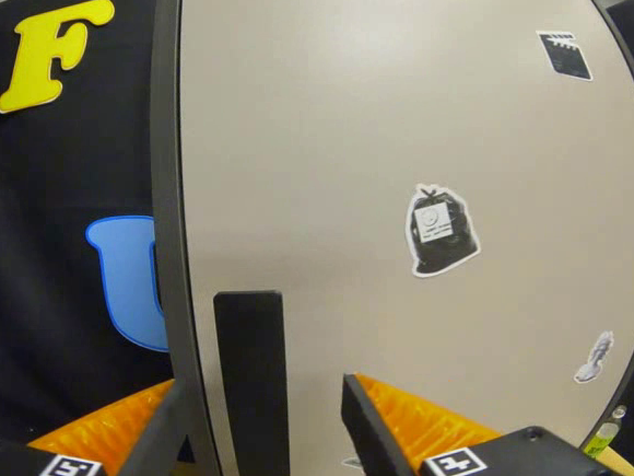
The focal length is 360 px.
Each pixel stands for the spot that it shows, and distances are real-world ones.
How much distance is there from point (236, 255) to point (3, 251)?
0.65 meters

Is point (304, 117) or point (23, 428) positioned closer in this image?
point (304, 117)

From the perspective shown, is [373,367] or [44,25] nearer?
[373,367]

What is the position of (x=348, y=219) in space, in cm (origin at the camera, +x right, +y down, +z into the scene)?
(1.6, -1.0, 17.8)

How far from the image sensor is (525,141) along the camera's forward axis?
179 mm

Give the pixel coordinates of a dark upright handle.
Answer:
(251, 385)

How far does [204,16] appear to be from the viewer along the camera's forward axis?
0.16m

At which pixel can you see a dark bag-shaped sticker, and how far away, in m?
(441, 231), 0.181 m

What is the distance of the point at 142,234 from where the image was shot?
550 mm

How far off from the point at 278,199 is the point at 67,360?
26.08 inches

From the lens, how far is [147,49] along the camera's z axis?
0.54 meters

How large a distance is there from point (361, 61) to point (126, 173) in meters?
0.52

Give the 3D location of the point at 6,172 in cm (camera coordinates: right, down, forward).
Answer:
(-60.9, -14.9, 50.2)

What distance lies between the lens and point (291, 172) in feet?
0.57

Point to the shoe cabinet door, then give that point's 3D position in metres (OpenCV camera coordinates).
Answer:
(409,150), at (0.049, -0.051, 0.176)

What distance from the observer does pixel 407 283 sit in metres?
0.18

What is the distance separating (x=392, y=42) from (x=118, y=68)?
23.98 inches

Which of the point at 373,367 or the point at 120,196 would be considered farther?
the point at 120,196

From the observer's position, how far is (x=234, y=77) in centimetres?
16.8

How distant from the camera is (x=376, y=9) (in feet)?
0.55
